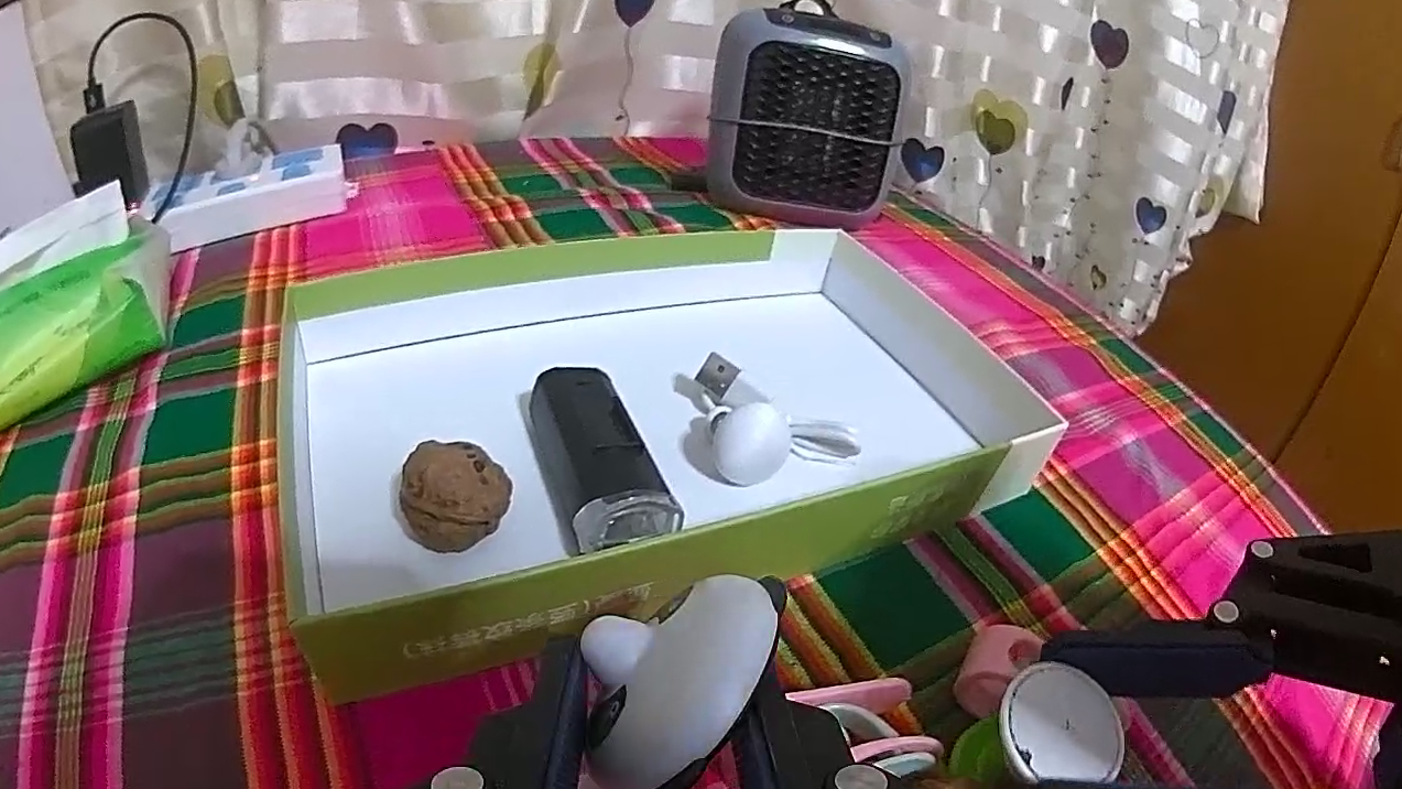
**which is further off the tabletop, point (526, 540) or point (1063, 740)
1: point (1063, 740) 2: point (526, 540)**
1

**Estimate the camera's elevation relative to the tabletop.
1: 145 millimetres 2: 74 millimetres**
1

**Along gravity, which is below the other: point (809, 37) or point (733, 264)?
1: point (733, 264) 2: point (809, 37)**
1

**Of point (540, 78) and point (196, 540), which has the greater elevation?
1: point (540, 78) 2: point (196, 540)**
1

